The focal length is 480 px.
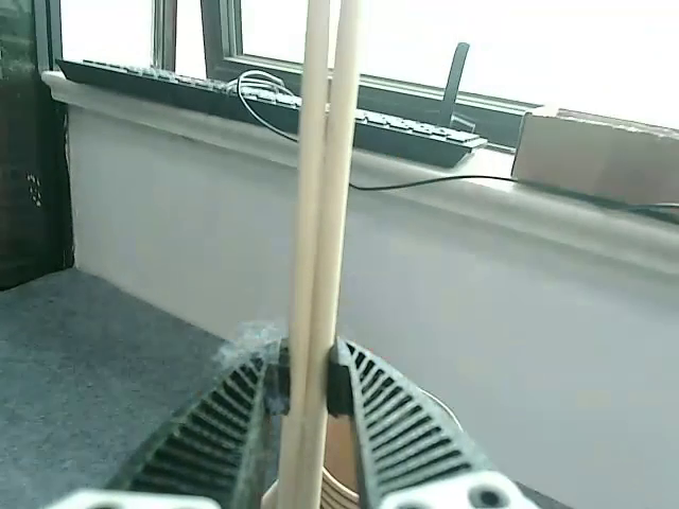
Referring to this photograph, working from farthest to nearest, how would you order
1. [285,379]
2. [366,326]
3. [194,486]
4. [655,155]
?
[366,326], [655,155], [285,379], [194,486]

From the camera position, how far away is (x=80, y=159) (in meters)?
0.69

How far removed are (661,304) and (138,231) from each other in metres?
0.62

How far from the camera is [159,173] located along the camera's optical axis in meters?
0.62

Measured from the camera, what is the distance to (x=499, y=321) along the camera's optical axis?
43.4 centimetres

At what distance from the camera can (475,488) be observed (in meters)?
0.08

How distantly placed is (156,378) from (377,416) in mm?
444

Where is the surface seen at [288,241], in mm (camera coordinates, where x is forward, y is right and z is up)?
(537, -69, 15)

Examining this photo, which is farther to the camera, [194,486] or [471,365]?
[471,365]

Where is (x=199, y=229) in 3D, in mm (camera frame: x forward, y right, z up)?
(606, -188, 32)

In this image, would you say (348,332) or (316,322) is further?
(348,332)

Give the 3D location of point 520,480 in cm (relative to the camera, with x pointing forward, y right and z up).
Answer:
(46.7, 16.7, -22.0)

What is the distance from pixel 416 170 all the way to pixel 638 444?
299mm

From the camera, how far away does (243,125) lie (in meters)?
0.52

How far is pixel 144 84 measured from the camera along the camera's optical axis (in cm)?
56.9

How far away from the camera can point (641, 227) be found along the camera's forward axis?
0.36 metres

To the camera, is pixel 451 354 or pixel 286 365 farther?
pixel 451 354

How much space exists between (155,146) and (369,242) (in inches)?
12.56

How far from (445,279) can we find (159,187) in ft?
1.29

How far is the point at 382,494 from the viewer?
0.08 m

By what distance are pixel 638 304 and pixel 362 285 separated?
0.25 meters

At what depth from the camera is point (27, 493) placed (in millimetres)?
342

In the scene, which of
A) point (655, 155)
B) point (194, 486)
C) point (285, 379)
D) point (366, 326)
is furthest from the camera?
point (366, 326)
